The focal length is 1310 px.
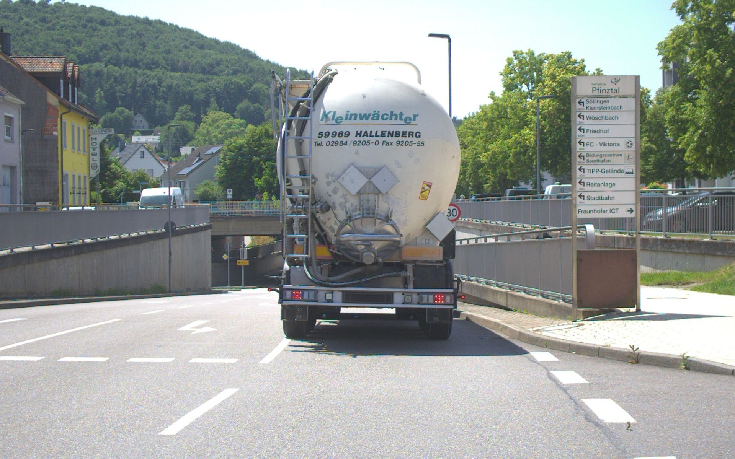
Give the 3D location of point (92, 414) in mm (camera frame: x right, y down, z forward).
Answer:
(-2138, 1480, 10295)

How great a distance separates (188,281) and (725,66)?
1547 inches

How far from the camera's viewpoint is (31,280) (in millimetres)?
36142

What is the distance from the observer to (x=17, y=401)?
36.9ft

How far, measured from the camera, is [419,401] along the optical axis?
1122cm

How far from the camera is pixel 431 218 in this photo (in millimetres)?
17318

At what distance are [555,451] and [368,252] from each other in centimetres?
877

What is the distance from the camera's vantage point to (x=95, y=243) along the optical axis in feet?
146

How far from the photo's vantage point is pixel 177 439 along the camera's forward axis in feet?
29.8

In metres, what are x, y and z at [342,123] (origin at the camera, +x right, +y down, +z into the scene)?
(-0.30, -1.32, 17.11)

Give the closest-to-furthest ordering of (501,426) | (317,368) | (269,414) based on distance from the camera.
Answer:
(501,426) → (269,414) → (317,368)

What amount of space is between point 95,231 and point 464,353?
30.1 m

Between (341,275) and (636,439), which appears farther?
(341,275)

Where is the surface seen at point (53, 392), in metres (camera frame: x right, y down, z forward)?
(-2.88, 1.54, 12.12)

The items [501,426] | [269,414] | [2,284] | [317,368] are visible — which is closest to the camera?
[501,426]

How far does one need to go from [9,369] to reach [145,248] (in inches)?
1643

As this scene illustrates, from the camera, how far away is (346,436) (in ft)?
30.2

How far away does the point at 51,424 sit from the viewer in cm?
983

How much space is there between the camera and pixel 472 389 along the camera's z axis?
12.4m

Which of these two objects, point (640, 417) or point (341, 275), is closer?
point (640, 417)

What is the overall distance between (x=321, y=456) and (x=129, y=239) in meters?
43.7

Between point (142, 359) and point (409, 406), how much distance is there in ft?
18.6

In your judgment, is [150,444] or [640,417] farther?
[640,417]
